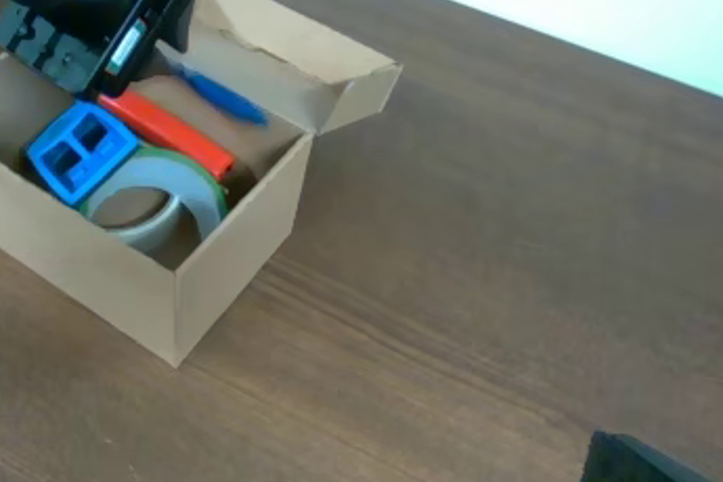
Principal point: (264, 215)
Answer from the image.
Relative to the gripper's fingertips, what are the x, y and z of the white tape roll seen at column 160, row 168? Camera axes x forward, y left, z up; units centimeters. (32.6, 6.4, 6.4)
